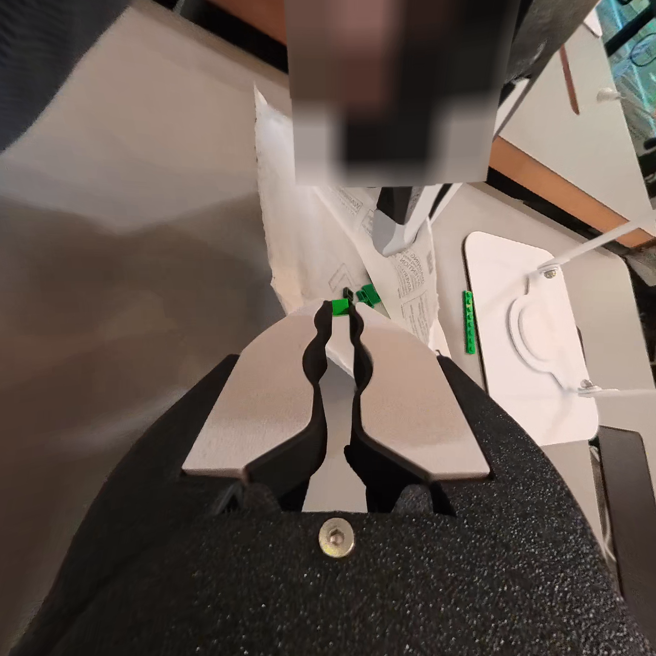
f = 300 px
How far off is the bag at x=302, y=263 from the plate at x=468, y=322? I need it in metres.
0.191 metres
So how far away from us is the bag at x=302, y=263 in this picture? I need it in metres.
0.176 metres
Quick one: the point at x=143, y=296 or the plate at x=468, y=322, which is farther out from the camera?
The plate at x=468, y=322
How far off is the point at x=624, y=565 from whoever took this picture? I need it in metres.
0.292 metres
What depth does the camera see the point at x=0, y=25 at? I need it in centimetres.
9.2 centimetres
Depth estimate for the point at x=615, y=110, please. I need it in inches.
19.6 inches
